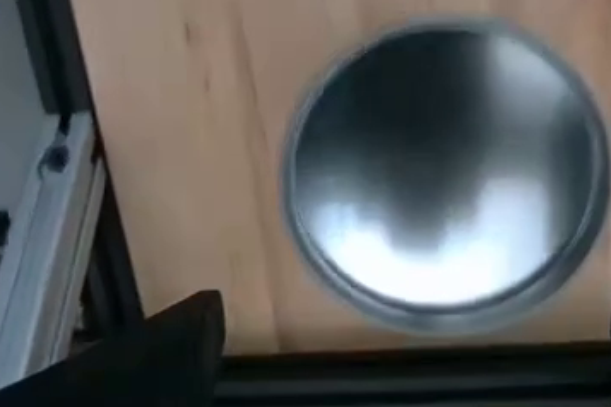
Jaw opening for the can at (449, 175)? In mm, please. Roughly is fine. 118 millimetres
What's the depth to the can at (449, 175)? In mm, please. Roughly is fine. 201 millimetres
